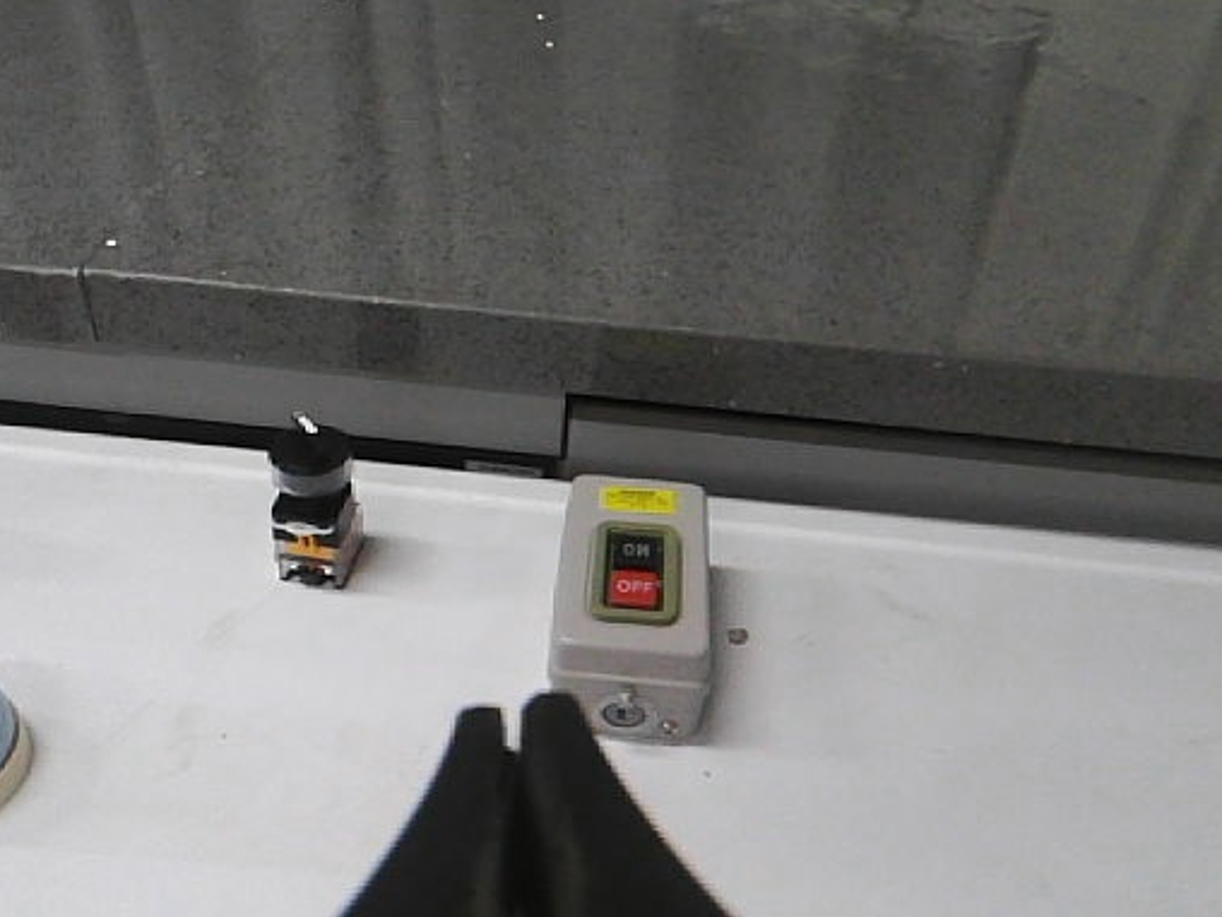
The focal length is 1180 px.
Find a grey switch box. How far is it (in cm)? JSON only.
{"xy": [629, 651], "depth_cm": 42.7}
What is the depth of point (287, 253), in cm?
55.3
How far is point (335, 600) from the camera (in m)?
0.512
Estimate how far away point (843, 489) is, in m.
0.568
